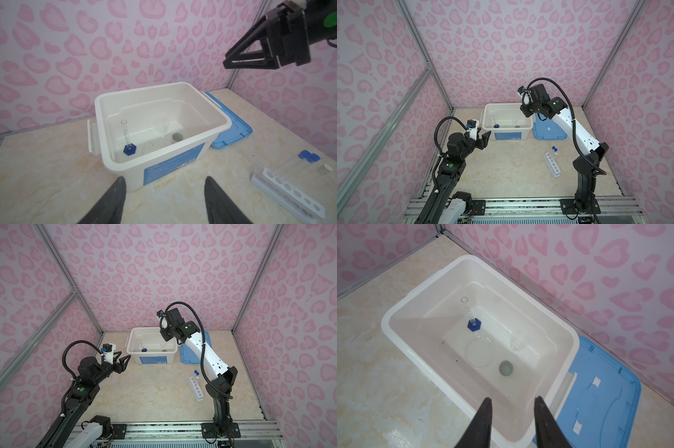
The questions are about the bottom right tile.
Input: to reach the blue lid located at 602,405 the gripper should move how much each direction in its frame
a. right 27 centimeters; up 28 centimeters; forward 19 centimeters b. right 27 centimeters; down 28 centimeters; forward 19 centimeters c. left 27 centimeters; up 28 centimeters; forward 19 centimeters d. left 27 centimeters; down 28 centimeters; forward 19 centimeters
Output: b
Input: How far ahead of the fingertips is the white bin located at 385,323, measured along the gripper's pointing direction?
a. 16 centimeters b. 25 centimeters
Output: a
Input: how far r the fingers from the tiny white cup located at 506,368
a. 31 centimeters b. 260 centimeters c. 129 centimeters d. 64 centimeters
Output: a
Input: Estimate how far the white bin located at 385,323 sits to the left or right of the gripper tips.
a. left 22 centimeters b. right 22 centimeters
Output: a
